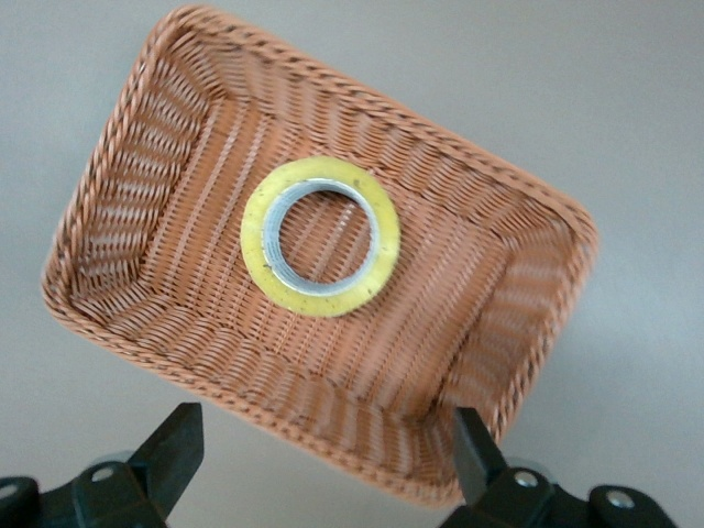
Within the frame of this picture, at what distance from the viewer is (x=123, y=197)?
0.316 metres

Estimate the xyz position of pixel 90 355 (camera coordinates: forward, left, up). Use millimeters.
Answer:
(362, 227, -75)

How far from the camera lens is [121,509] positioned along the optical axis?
9.3 cm

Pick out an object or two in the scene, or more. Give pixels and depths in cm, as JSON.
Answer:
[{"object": "tape", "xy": [256, 237], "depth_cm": 29.8}, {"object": "basket", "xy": [122, 220], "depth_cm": 32.3}]

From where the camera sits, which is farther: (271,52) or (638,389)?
(638,389)

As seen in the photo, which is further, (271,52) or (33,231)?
(33,231)

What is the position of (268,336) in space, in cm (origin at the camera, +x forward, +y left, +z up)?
(35.6, 7.2, -5.6)

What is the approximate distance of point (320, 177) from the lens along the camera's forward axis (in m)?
0.294

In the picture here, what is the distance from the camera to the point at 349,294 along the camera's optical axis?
0.301 metres

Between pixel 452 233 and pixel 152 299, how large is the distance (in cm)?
25.1

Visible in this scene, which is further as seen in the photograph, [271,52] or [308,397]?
[308,397]

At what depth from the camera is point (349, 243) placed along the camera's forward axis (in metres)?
0.353

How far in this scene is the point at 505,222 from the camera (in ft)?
1.104

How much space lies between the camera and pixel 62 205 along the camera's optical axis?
35.4 centimetres

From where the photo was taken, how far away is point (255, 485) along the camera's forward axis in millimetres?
371

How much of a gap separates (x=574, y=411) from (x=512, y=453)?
0.066 m

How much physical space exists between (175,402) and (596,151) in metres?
0.417

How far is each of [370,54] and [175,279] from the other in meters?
0.246
